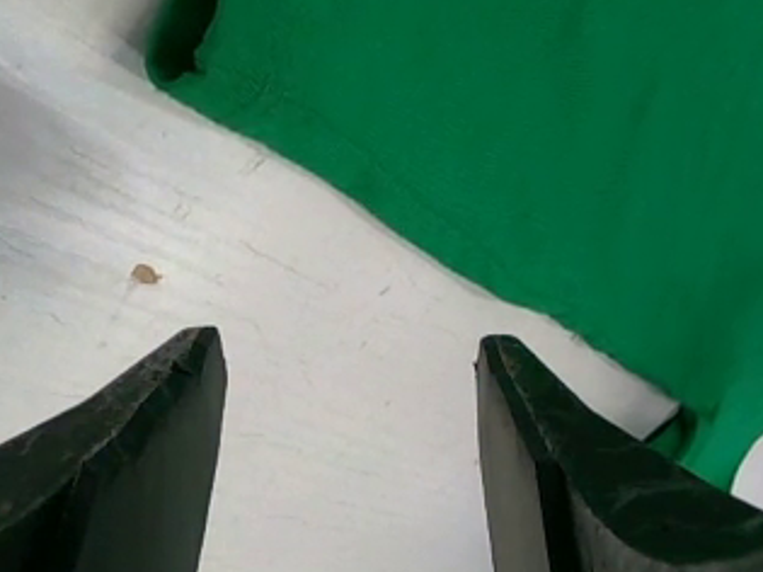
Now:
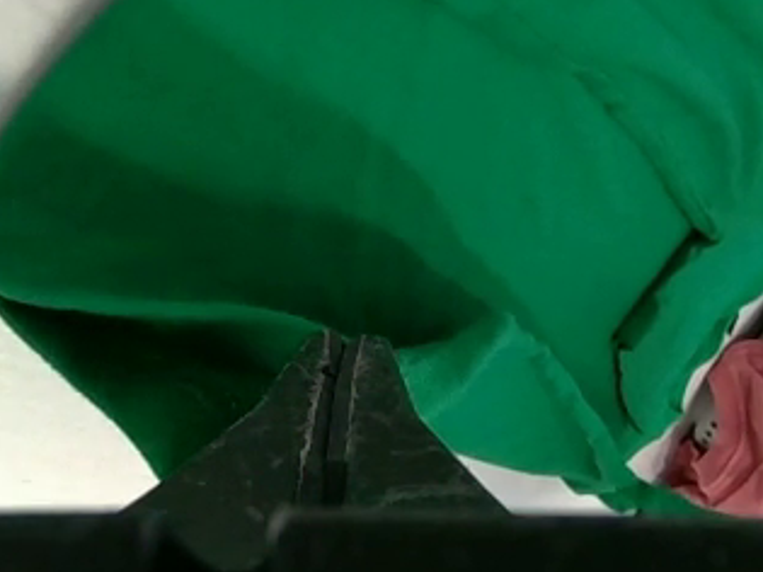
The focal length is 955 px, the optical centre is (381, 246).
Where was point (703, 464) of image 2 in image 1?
out of view
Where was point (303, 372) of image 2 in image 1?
on the gripper
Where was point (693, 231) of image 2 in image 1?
out of view
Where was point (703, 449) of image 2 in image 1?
out of view
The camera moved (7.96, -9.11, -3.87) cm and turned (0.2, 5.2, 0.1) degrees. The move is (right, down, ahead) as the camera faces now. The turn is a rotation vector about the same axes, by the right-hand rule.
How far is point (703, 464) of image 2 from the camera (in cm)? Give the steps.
Same point in image 1: out of view, so can't triangulate
Depth ≈ 77.5 cm
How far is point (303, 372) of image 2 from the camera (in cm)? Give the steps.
Same point in image 1: it moves with the camera, so can't triangulate
Depth ≈ 12.3 cm
